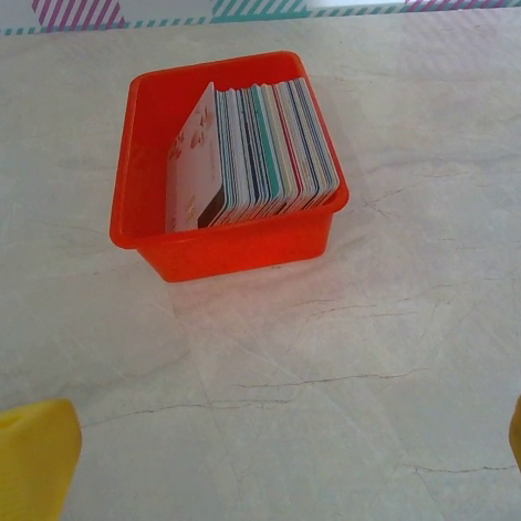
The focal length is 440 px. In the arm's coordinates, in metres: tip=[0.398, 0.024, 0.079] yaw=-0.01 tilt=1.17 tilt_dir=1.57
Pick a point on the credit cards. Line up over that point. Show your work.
Credit cards: pixel (264, 145)
Where the gripper would land: (301, 495)
Error right in the picture ≈ -0.012 m
Error up in the picture ≈ 0.131 m
Picture right, in the arm's axes = (cos(yaw), sin(yaw)) = (cos(-0.01), sin(-0.01)) = (1.000, -0.010)
Picture up, in the arm's axes = (-sin(yaw), cos(yaw)) = (0.010, 1.000)
Move = error right × picture right + error up × picture up = -0.012 × (1.000, -0.010) + 0.131 × (0.010, 1.000) = (-0.011, 0.131) m
New position = tip + move = (0.398, 0.024) + (-0.011, 0.131) = (0.387, 0.155) m
Length of the move = √((-0.011)² + 0.131²) = 0.131 m
Lined up before the move (within 0.02 m)? 0.131 ≥ 0.02, so no
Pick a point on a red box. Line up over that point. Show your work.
Red box: pixel (159, 240)
Where the gripper would land: (301, 495)
Error right in the picture ≈ -0.053 m
Error up in the picture ≈ 0.081 m
Picture right, in the arm's axes = (cos(yaw), sin(yaw)) = (cos(-0.01), sin(-0.01)) = (1.000, -0.010)
Picture up, in the arm's axes = (-sin(yaw), cos(yaw)) = (0.010, 1.000)
Move = error right × picture right + error up × picture up = -0.053 × (1.000, -0.010) + 0.081 × (0.010, 1.000) = (-0.052, 0.082) m
New position = tip + move = (0.398, 0.024) + (-0.052, 0.082) = (0.346, 0.106) m
Length of the move = √((-0.052)² + 0.082²) = 0.097 m
Lined up before the move (within 0.02 m)? 0.097 ≥ 0.02, so no
